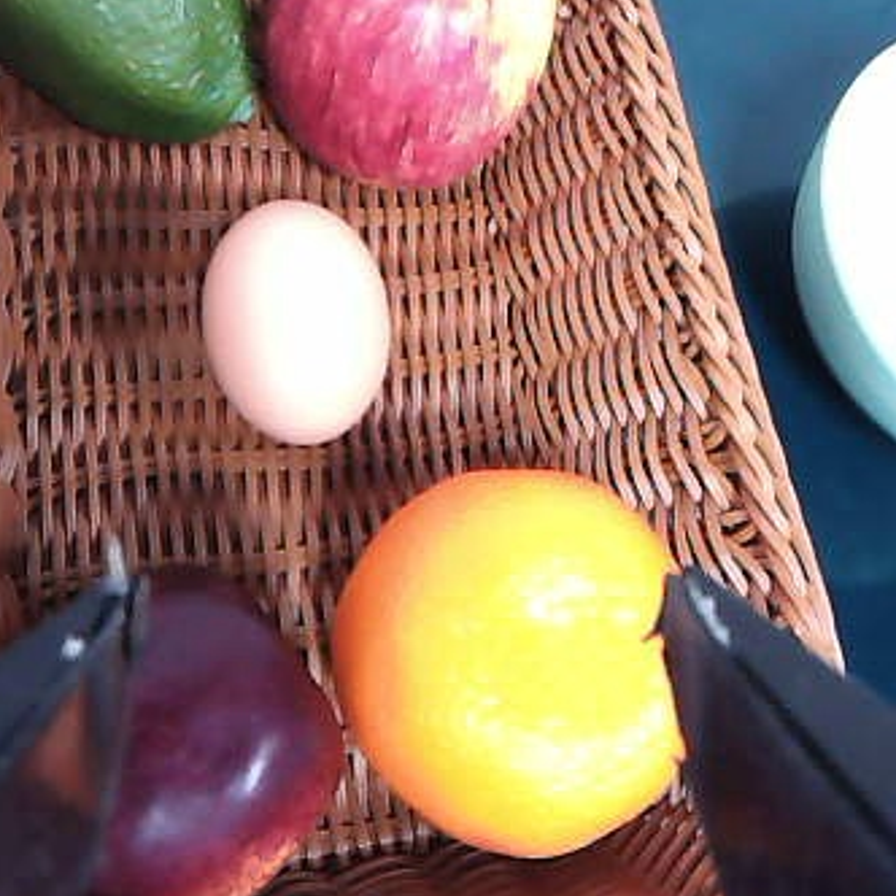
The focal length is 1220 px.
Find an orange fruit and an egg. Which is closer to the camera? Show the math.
Orange fruit: at (497, 646), depth ≈ 23.8 cm
Egg: at (292, 295), depth ≈ 27.5 cm
Depths: 23.8 < 27.5
Closer to the camera: orange fruit
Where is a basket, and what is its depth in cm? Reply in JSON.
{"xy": [22, 408], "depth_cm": 29.1}
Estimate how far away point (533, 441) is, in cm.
32.2
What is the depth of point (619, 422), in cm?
30.3
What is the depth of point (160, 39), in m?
0.28
